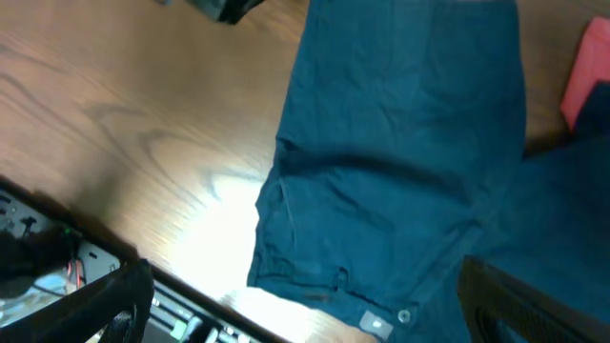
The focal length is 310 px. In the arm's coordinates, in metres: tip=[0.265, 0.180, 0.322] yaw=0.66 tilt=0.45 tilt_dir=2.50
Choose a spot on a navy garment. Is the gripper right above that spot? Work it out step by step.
Navy garment: pixel (400, 163)
Where the gripper would land: (332, 200)
Offset right in the image ≈ 0.086 m
Offset up in the image ≈ 0.047 m
Image right, in the arm's axes = (cos(yaw), sin(yaw)) = (cos(0.66), sin(0.66)) = (0.790, 0.613)
Image up, in the arm's axes = (-sin(yaw), cos(yaw)) = (-0.613, 0.790)
Move = offset right × image right + offset up × image up = 0.086 × (0.790, 0.613) + 0.047 × (-0.613, 0.790) = (0.039, 0.090) m
New position = tip + move = (0.265, 0.180) + (0.039, 0.090) = (0.304, 0.270) m
Length of the move = √(0.039² + 0.090²) = 0.098 m
Lined up (within 0.02 m)? 0.098 ≥ 0.02, so no
